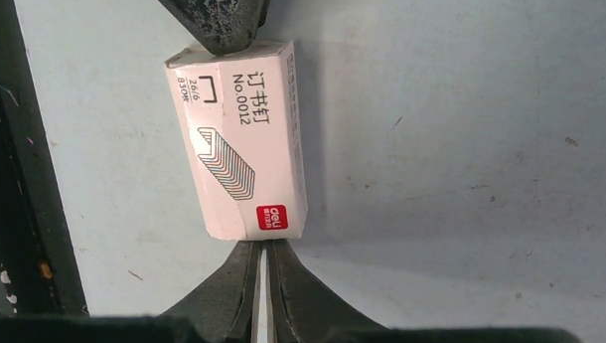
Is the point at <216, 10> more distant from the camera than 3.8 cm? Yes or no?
yes
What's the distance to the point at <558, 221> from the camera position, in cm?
14 cm, roughly.
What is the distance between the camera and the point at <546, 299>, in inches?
The point at <546, 299> sits about 6 in away.
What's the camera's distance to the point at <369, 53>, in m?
It's roughly 0.12 m from the lens.
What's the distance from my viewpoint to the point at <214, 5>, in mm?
Somewhere near 91 mm.
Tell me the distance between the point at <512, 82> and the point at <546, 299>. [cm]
8 cm or so.
